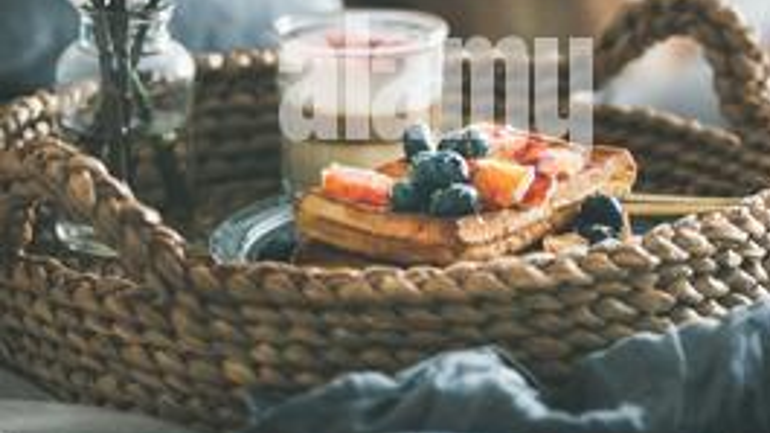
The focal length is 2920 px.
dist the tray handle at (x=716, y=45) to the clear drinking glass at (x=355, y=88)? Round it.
0.2 meters.
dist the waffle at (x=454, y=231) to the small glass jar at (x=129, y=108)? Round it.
0.2 meters.
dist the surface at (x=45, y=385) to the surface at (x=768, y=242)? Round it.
0.3 meters.
